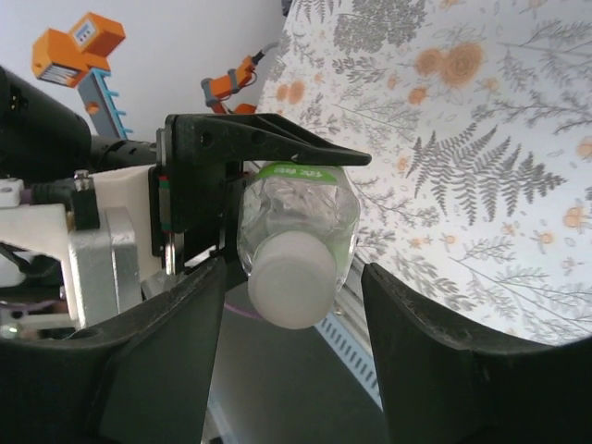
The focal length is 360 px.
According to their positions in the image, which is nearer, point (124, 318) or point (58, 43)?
point (124, 318)

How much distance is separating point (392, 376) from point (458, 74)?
1.249ft

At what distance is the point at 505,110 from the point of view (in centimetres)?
35.0

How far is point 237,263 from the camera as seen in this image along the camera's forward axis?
0.215 m

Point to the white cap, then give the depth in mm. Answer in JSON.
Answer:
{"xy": [289, 282], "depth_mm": 127}

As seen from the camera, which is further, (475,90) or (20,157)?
(475,90)

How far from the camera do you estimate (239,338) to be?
703 millimetres

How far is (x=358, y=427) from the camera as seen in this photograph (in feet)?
1.542

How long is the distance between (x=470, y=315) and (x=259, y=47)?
608 mm

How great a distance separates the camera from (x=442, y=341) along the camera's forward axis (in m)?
0.068

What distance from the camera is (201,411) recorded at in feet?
0.364

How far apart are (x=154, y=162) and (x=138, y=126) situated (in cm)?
50.1

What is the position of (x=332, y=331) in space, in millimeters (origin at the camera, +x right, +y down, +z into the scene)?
(49, 157, 514)

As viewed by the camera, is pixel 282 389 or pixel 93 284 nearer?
pixel 93 284

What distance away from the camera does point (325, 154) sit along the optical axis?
0.216m

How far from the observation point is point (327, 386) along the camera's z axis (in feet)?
1.689

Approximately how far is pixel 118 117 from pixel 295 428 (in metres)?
0.596

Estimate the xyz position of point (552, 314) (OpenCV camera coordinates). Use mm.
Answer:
(221, 82, 313)
